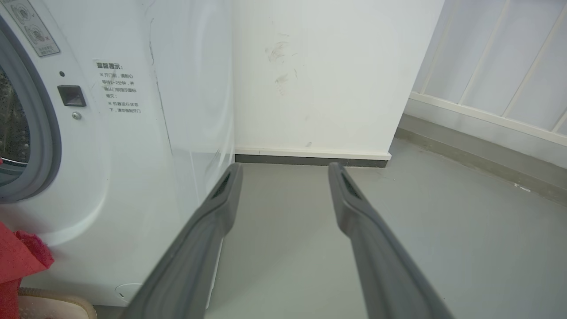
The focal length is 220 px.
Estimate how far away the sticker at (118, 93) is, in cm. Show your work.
Physical size ~ 4.8 cm
Edges: (112, 61), (123, 113)
Size in the image = sqrt((123 - 112)**2 + (113 - 61)**2) = 53 px
Distance from the camera = focal length * physical size / size in the image = 220 * 4.8 / 53 = 19.9 cm
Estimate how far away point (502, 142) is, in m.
1.22
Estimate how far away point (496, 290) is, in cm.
56.2
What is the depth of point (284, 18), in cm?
72.1
